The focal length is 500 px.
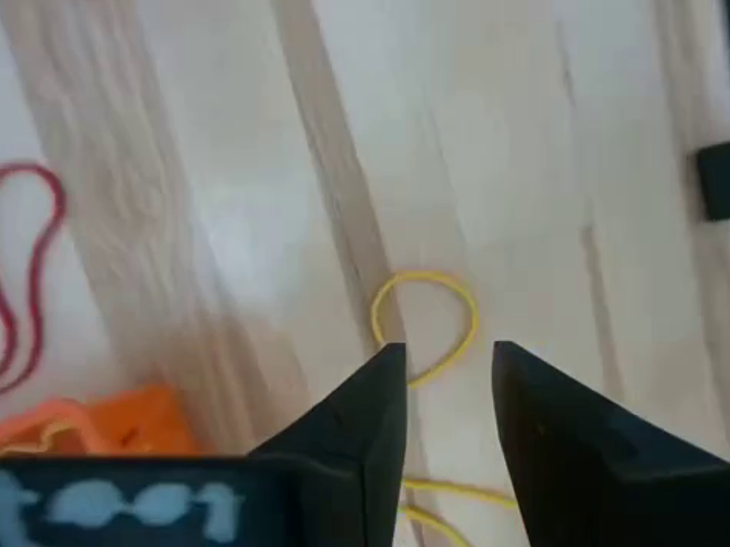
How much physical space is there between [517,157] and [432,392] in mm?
86

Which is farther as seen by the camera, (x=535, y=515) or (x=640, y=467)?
(x=535, y=515)

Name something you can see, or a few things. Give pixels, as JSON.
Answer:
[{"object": "yellow band", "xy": [429, 311]}]

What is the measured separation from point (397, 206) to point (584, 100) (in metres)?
0.07

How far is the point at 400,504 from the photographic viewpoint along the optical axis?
0.18 meters

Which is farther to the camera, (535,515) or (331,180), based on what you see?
(331,180)

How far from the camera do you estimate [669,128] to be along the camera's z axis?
15.5cm

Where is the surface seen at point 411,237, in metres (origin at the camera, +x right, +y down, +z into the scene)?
(0.016, -0.012, 0.169)

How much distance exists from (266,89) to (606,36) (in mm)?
112

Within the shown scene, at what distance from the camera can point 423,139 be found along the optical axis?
0.16 metres

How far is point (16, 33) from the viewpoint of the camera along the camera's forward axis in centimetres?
17.4

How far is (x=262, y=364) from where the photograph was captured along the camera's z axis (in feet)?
0.59

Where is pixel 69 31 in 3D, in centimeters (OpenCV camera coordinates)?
(-9.6, -7.9, 17.2)

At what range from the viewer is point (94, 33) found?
171 millimetres

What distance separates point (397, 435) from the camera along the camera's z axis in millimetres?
82

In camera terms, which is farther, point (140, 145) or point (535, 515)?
point (140, 145)

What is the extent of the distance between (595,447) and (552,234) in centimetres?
11.5

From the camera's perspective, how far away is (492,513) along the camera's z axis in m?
0.18
